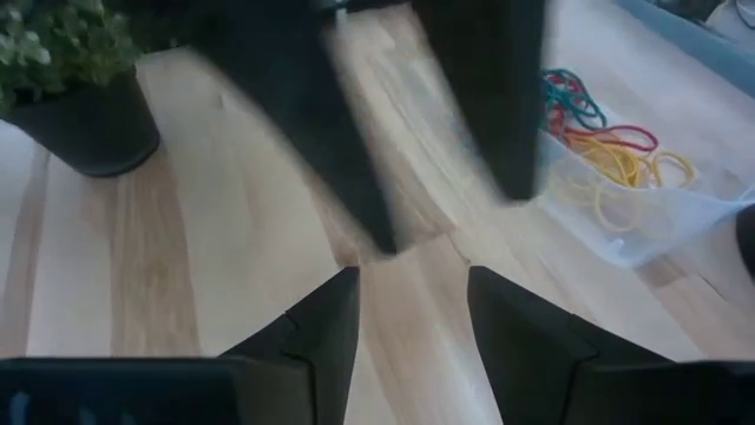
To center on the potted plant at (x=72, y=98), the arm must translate left.
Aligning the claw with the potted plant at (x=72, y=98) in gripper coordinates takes 18.6 cm left and 4.1 cm up.
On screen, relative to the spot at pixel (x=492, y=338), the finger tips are higher.
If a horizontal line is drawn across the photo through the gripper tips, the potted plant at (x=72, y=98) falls above it.
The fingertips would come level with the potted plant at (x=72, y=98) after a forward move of 13.1 cm.
